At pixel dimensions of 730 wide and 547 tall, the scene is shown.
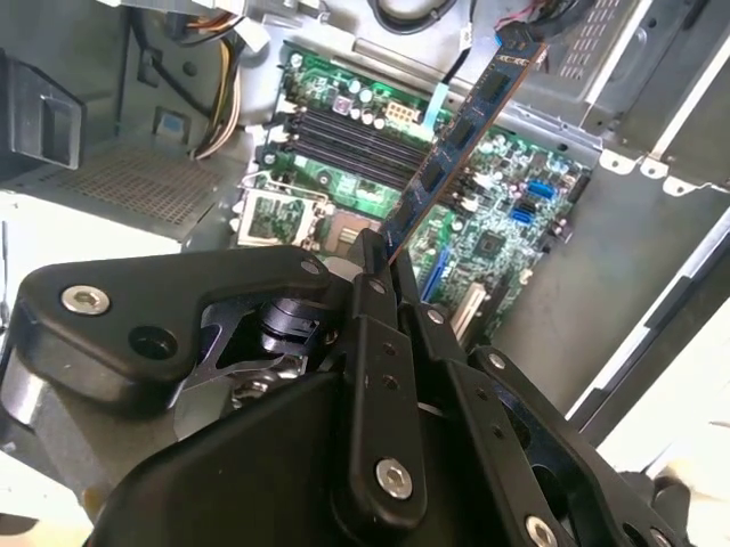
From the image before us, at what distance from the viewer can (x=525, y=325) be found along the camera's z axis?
1.259 feet

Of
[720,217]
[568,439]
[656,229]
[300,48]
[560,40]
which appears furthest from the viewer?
[300,48]

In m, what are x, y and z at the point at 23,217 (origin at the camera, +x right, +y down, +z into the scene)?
(-0.162, -0.026, 0.212)

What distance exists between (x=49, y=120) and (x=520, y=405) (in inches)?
8.56

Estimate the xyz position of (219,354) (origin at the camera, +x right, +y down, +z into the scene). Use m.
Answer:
(-0.032, 0.018, 0.100)

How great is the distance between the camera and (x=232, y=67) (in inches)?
12.24

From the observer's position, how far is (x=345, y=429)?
74 mm

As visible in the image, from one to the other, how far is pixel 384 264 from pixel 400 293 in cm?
1.4

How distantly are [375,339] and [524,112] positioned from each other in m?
0.302

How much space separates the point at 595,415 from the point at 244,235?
0.875ft

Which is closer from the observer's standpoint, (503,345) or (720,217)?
(720,217)

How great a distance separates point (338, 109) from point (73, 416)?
291mm

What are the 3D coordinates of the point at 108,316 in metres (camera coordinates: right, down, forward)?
(-0.040, 0.007, 0.069)

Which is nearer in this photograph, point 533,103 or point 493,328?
point 533,103

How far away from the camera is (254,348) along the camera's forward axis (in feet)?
0.360

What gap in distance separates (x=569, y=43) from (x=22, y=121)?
0.265 metres

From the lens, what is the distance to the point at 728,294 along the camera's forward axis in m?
0.215

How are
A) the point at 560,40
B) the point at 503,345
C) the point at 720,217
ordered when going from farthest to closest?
1. the point at 503,345
2. the point at 560,40
3. the point at 720,217

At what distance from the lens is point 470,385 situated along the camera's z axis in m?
0.095

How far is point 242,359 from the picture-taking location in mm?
108

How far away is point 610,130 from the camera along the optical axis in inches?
13.65

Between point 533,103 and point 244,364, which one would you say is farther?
point 533,103

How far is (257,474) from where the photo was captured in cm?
6.2
